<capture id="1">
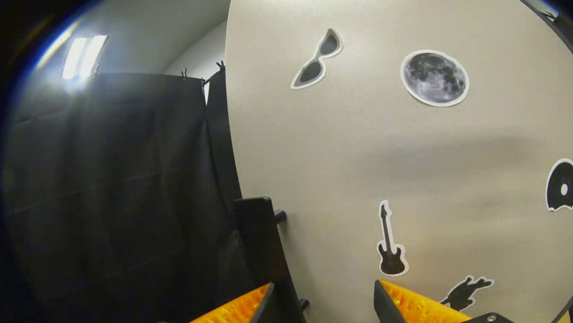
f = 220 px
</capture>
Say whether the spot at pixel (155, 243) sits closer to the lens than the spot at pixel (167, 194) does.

yes

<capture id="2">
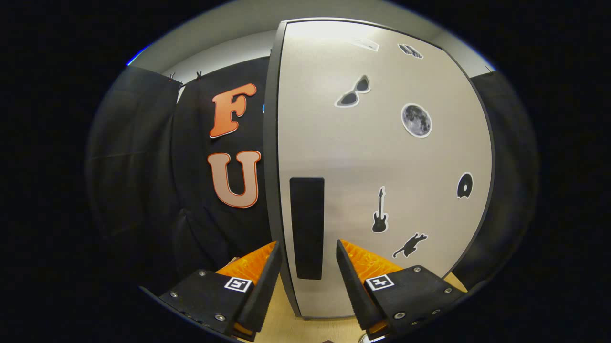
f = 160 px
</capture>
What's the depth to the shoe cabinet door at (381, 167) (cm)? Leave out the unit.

17.1

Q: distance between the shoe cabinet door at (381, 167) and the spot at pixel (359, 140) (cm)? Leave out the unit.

4.5

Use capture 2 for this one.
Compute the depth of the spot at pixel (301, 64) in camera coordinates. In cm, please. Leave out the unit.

16.4

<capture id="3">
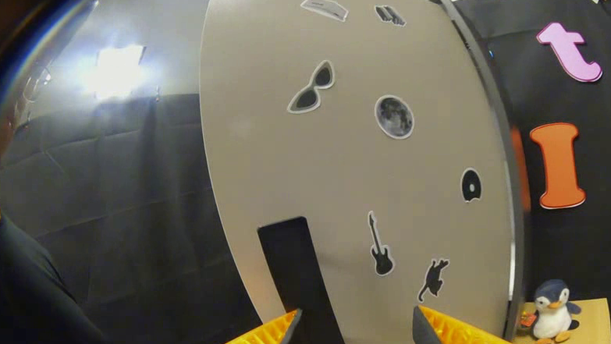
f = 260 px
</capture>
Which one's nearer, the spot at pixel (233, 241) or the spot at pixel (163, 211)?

spot at pixel (233, 241)

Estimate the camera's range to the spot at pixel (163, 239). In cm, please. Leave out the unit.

92.5

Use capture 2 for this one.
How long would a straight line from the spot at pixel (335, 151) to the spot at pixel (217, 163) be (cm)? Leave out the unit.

55.9

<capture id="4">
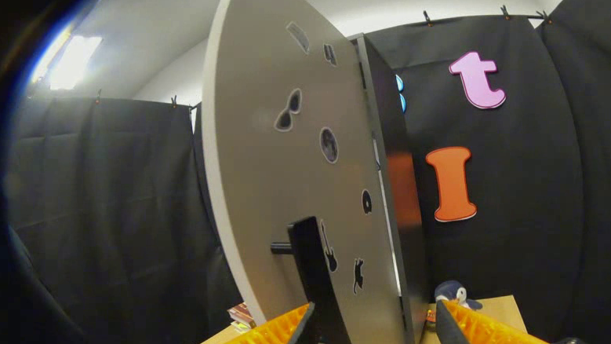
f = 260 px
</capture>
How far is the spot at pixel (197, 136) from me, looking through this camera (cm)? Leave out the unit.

147.0

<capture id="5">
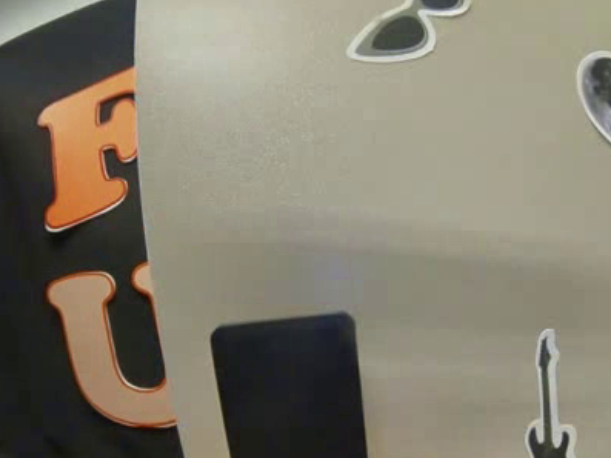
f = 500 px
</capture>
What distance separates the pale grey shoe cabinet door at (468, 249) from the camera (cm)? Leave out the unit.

16.4

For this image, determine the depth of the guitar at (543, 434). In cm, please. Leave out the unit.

15.4

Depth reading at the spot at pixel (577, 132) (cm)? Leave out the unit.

17.5

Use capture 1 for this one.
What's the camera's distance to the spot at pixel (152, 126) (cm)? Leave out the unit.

94.6

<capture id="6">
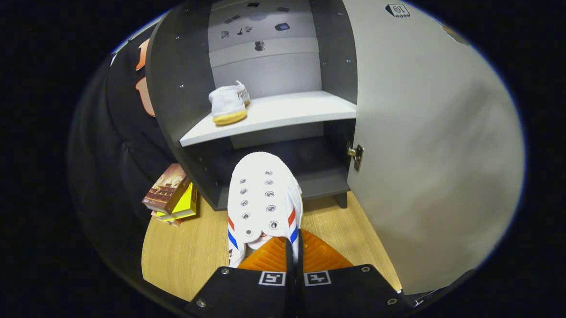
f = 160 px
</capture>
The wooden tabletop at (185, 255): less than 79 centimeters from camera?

yes

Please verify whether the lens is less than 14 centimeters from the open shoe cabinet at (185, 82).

no

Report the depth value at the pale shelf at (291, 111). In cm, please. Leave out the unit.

27.0

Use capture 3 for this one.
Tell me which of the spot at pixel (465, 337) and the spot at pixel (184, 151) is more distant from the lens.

spot at pixel (184, 151)

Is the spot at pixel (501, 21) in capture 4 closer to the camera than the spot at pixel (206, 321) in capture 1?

no

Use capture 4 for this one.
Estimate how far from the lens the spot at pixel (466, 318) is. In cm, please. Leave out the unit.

9.4

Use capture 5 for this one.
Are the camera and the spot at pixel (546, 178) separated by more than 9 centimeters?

yes

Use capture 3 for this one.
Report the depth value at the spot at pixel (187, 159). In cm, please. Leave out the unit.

107.1

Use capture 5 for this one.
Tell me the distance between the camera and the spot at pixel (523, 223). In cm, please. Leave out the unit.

16.7

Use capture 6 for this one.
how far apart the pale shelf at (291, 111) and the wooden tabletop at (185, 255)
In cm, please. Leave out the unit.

54.3

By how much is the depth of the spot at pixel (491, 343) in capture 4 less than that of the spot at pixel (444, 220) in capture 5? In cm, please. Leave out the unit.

10.1

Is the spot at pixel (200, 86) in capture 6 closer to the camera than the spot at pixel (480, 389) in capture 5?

no

